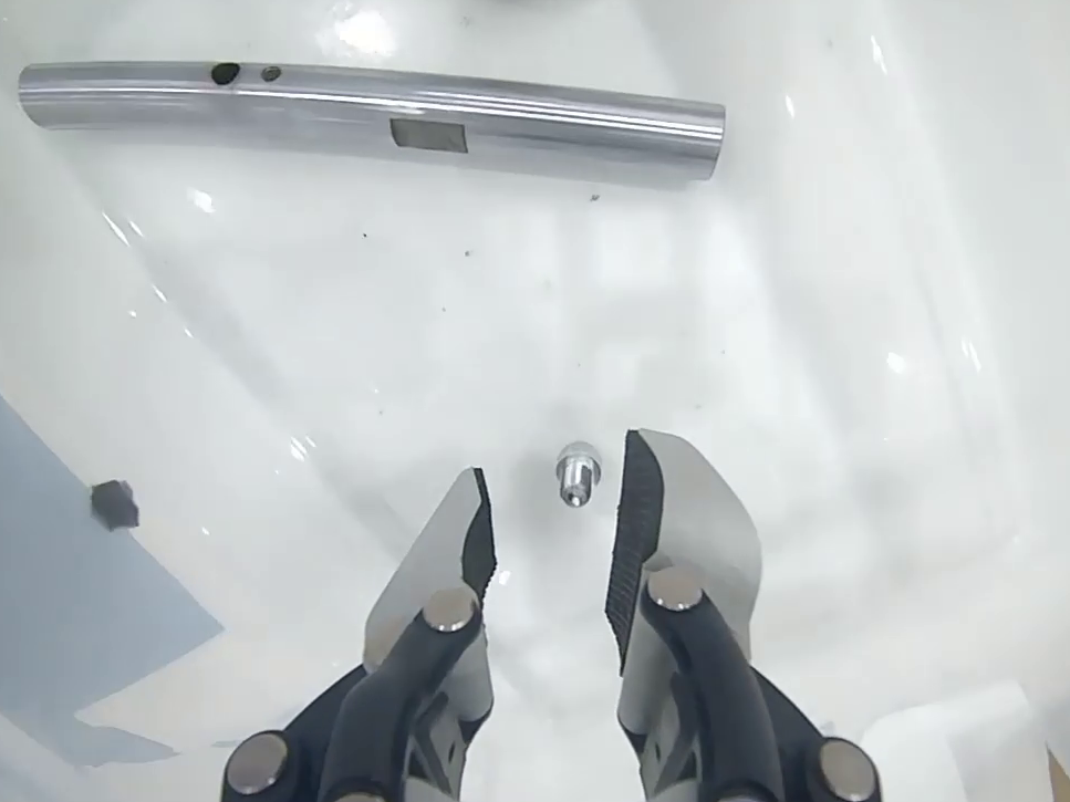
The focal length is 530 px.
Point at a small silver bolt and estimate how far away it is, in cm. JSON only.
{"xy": [572, 475], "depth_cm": 15.2}
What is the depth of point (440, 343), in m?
0.142
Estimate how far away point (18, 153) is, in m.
0.121
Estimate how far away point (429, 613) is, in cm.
8.8
